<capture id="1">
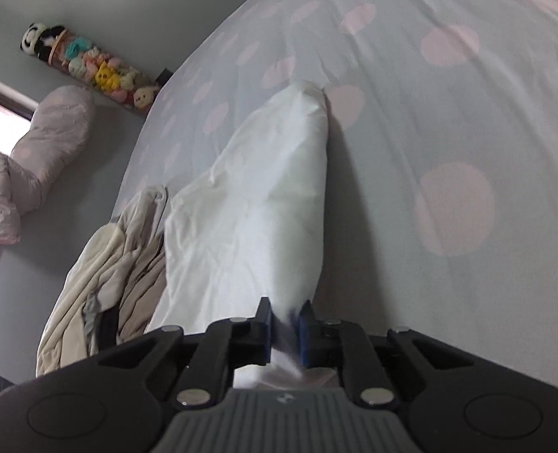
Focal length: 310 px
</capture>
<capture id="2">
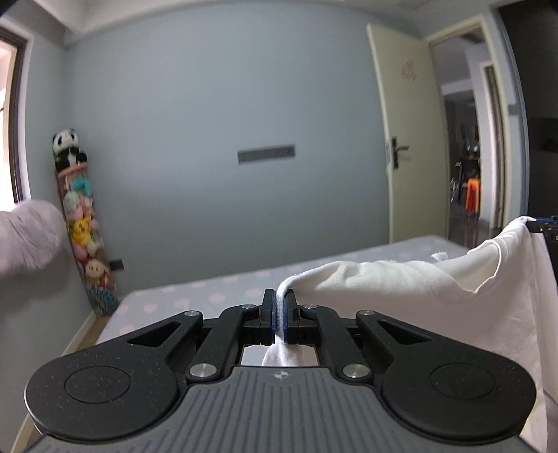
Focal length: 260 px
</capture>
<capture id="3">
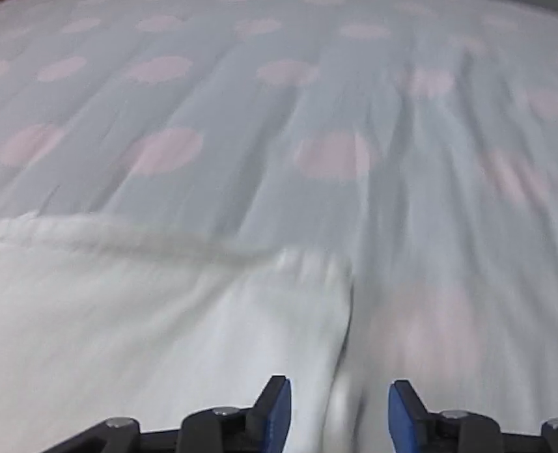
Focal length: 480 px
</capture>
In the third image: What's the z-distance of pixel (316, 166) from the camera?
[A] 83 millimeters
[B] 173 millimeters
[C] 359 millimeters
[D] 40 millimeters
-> [C] 359 millimeters
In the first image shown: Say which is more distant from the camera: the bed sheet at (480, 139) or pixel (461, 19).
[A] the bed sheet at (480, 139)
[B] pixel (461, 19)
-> [B] pixel (461, 19)
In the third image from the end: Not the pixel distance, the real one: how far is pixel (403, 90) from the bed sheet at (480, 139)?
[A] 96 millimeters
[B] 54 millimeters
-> [A] 96 millimeters
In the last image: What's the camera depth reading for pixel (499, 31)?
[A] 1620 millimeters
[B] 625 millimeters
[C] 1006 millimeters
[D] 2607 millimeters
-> [B] 625 millimeters
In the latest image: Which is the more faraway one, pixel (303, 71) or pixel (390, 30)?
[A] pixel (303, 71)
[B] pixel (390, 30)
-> [B] pixel (390, 30)
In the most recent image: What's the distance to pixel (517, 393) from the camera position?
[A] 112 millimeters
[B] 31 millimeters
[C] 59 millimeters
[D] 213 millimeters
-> [D] 213 millimeters
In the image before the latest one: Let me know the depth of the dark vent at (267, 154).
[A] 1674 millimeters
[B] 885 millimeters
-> [A] 1674 millimeters
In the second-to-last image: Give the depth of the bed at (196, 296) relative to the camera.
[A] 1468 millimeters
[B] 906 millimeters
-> [B] 906 millimeters
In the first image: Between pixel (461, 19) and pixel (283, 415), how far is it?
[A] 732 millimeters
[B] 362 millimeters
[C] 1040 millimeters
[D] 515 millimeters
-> [B] 362 millimeters
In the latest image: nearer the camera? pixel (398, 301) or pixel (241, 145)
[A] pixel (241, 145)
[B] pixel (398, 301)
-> [B] pixel (398, 301)
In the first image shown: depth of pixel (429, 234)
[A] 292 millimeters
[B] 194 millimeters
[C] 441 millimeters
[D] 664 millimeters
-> [B] 194 millimeters
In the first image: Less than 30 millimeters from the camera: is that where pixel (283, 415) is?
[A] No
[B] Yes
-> [A] No
